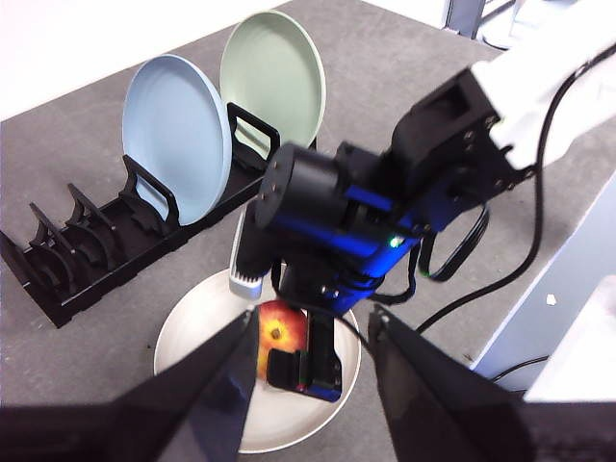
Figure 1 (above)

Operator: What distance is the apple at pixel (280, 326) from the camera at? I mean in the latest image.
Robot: About 416 mm.
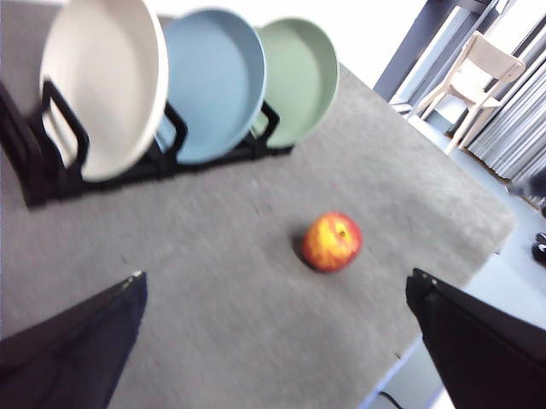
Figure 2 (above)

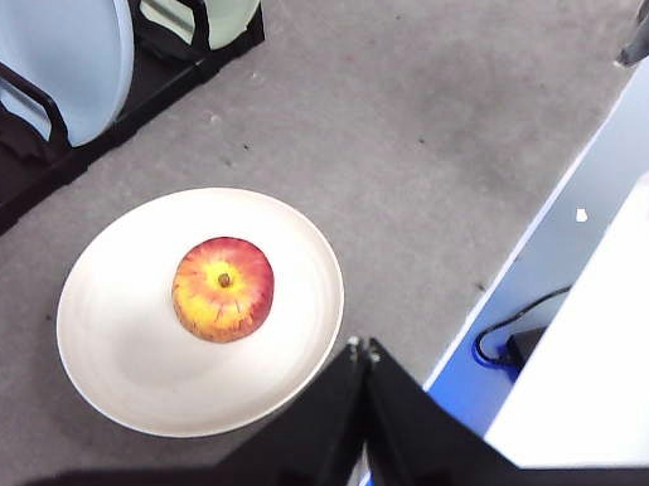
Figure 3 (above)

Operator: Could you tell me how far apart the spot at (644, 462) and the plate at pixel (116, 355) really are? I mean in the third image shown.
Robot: About 377 mm.
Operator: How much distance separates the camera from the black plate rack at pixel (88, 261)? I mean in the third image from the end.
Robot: About 513 mm.
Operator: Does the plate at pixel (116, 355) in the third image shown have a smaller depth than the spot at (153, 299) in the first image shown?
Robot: Yes.
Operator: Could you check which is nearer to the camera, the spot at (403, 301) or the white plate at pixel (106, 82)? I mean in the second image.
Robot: The white plate at pixel (106, 82).
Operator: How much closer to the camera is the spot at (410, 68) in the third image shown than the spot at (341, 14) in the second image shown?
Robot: 631 mm.
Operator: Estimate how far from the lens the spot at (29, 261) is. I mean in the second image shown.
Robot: About 363 mm.
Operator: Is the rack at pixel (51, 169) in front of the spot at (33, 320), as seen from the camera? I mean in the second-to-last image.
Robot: No.
